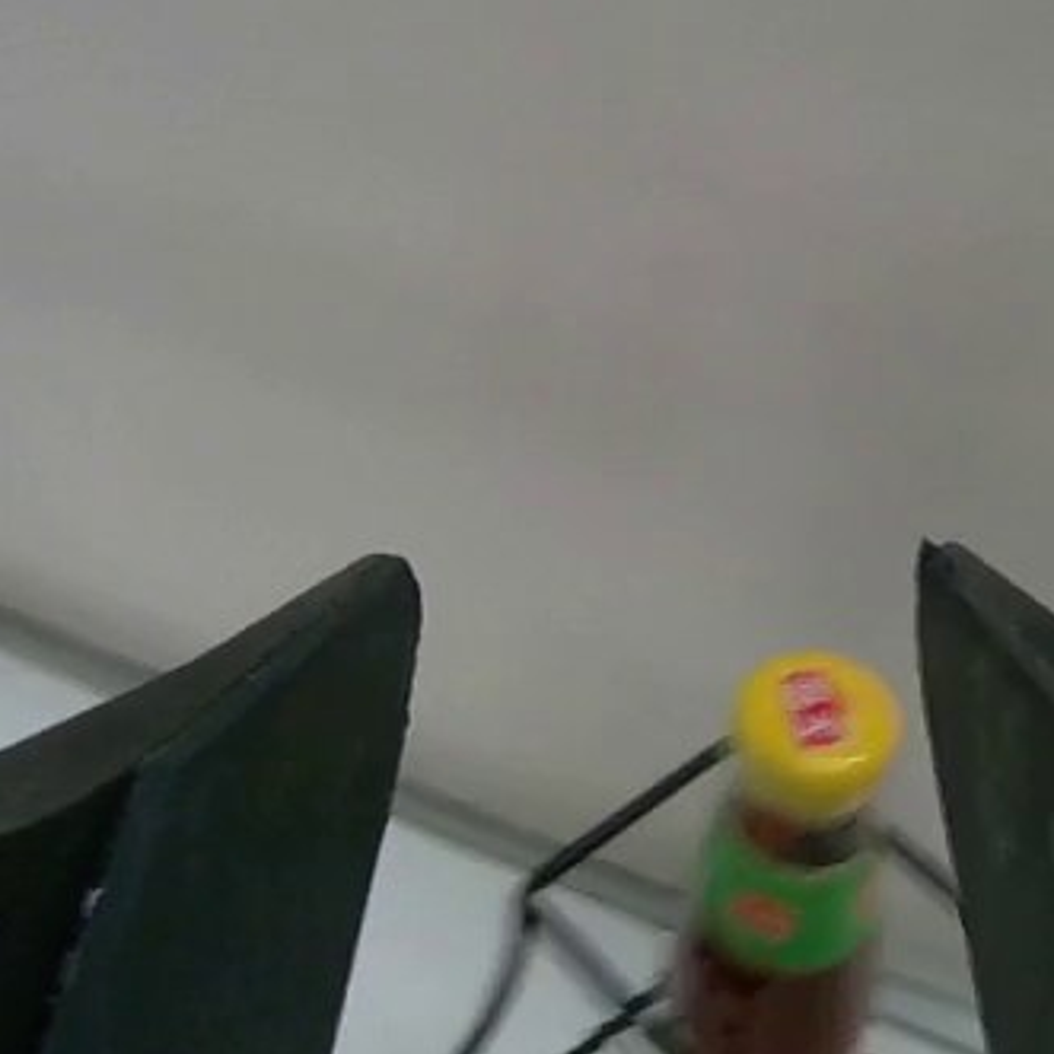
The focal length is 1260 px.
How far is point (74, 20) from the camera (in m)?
0.45
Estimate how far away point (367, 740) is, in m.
0.13
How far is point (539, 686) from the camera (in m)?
0.55
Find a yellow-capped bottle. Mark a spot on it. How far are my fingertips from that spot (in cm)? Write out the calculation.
Where the fingertips would meet: at (665, 576), depth ≈ 14.9 cm
Yellow-capped bottle: at (784, 915), depth ≈ 25.8 cm
Forward = object depth − fingertip depth = 25.8 − 14.9 = 10.9 cm
Right of the fingertips ≈ 2.1 cm
Down from the fingertips ≈ 8.4 cm
Straight-line distance = √(forward² + right² + down²) = √(10.9² + 2.1² + 8.4²) = 13.9 cm
